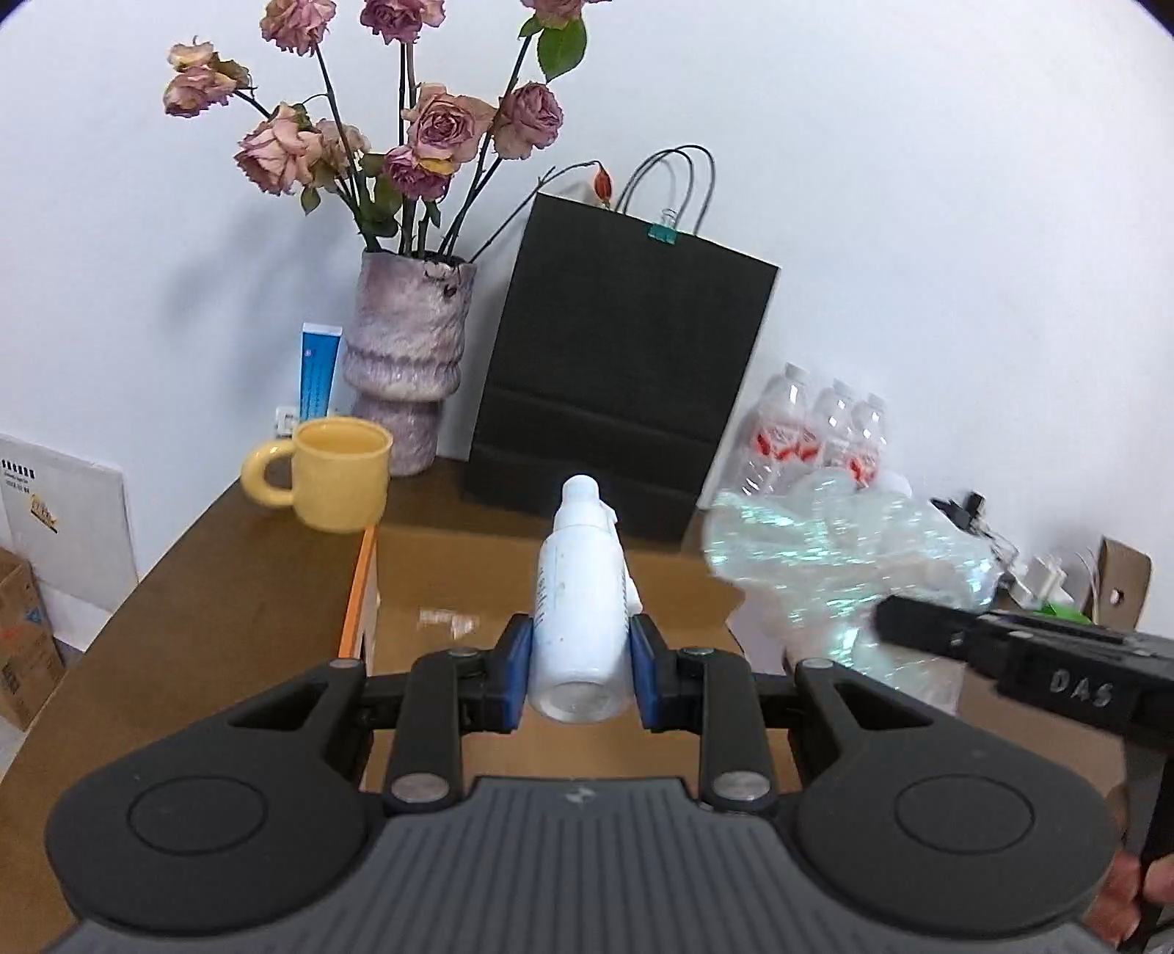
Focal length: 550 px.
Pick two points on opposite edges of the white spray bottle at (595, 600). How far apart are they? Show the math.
Actual span ~ 3.0 cm
Endpoints: (536, 595), (639, 604)
Apparent span = sqrt((639 - 536)**2 + (604 - 595)**2) = 103 px
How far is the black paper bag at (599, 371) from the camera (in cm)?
56.1
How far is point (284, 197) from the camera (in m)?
0.537
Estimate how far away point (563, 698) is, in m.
0.130
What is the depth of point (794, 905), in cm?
3.9
